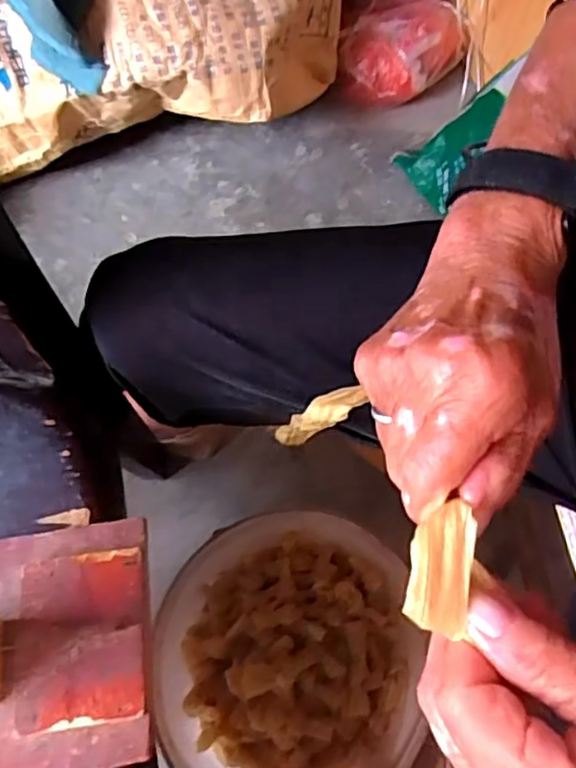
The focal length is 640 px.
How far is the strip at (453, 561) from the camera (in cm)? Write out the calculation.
Edges: (459, 498), (442, 636)
Actual span ≈ 4.6 cm
Span in the image = √((459 − 442)² + (636 − 498)²) = 139 px
Depth = focal length × actual span / span in the image = 640 × 4.6 / 139 = 21.2 cm
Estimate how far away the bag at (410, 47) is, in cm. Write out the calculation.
Edges: (338, 51), (466, 51)
Actual span ≈ 21.6 cm
Span in the image = 466 − 338 = 128 px
Depth = focal length × actual span / span in the image = 640 × 21.6 / 128 = 108.0 cm
